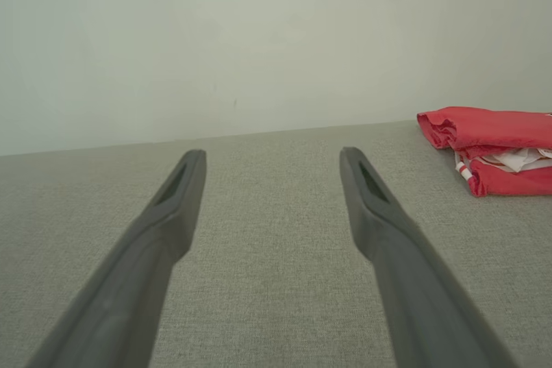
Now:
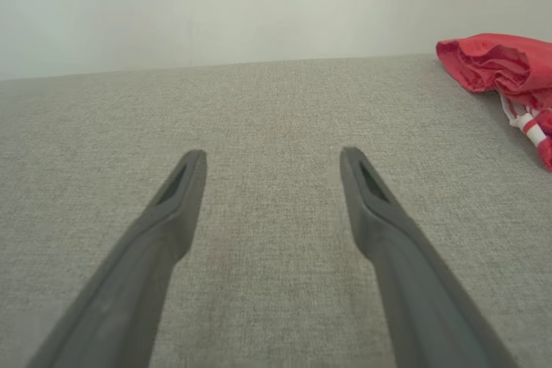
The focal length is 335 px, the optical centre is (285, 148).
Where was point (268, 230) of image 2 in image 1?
[303, 230]
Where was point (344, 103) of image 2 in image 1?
hidden
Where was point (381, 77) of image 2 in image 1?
[377, 139]
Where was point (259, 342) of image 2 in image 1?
[300, 280]
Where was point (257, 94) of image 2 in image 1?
[292, 154]
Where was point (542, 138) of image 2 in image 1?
[469, 176]
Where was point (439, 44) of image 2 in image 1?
[418, 115]
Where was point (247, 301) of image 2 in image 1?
[293, 263]
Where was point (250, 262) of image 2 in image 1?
[293, 246]
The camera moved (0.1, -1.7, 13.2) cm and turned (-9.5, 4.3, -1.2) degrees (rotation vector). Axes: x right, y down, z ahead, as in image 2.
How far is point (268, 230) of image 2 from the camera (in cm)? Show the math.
Match in image 1: (303, 230)
Lens distortion: small
Without the rotation = (303, 230) rotated by (9.5, -4.3, 1.2) degrees = (277, 173)
Disparity in y = 173 - 230 = -57 px
Pixels from centre = 173 - 148 = 25 px
Depth = (focal length × move down - pixels from centre × move ahead) / disparity = (335 × (-1.7) - 25 × 13.2) / (-57) = (-569.5 - 330) / (-57) = -899.5 / (-57) = 15.8 cm
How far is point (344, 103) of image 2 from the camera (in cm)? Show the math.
Match in image 1: hidden, so can't triangulate
Depth ≈ 25.4 cm
